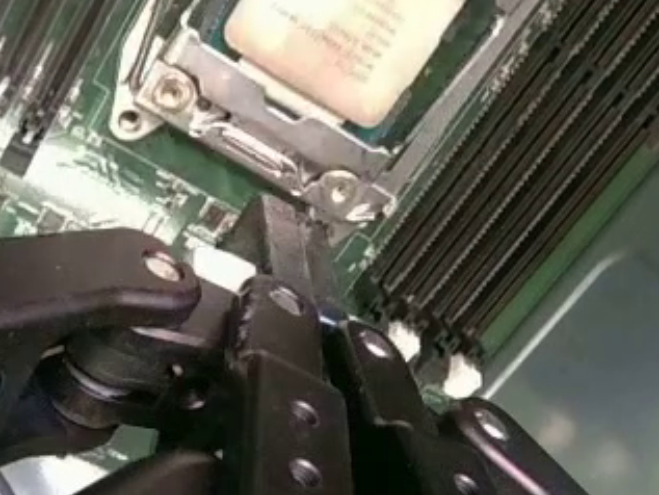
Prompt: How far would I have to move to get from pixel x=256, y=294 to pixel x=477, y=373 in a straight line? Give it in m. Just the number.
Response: 0.114

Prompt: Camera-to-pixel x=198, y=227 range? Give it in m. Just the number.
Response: 0.210

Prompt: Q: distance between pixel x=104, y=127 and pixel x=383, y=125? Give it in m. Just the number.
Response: 0.067

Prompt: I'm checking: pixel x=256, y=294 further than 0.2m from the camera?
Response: no

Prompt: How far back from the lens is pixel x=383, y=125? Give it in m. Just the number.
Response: 0.202

